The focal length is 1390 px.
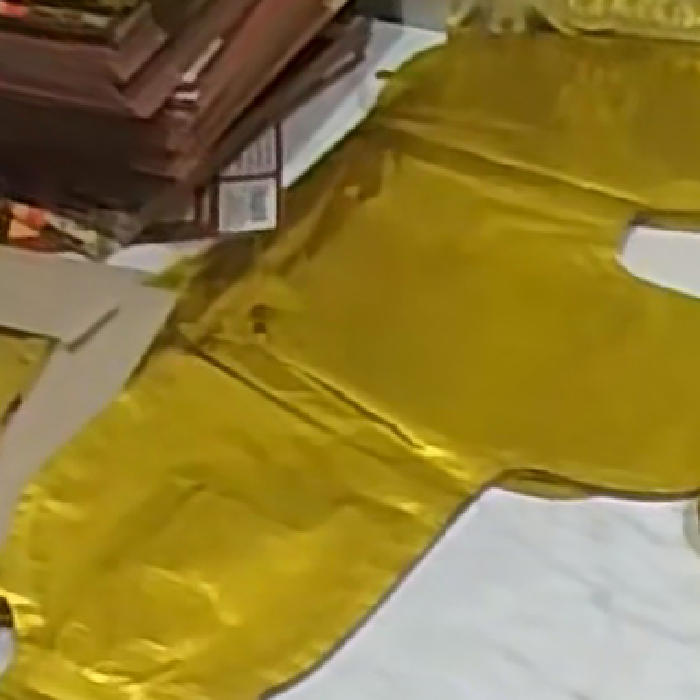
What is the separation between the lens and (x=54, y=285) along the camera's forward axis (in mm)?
511

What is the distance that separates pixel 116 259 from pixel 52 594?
0.538 feet

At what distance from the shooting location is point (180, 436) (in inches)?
17.80

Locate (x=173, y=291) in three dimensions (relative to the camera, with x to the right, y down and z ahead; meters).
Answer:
(-0.064, -0.021, 0.511)

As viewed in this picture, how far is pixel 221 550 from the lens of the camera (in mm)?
418

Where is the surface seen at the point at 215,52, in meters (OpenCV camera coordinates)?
(-0.049, -0.108, 0.518)

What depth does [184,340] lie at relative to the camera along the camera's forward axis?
19.12 inches

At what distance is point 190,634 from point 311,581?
0.130 ft

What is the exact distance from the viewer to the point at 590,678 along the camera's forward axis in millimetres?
388

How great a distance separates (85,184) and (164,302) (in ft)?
0.22

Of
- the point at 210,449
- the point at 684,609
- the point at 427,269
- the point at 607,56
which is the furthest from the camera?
the point at 607,56

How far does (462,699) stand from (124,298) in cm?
20.1

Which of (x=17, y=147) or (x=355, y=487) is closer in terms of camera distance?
(x=355, y=487)

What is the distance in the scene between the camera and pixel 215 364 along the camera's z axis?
0.48m

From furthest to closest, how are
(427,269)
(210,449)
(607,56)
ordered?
(607,56), (427,269), (210,449)

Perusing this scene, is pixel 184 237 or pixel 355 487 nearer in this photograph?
pixel 355 487

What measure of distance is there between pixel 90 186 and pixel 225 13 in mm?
83

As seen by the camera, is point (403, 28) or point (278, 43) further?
point (403, 28)

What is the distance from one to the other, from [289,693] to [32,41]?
9.71 inches

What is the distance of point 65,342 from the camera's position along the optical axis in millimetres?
479

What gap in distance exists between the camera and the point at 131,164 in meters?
0.52

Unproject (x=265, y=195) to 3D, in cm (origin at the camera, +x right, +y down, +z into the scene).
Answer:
(-3.3, -6.0, 55.7)

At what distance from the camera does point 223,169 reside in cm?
56.9
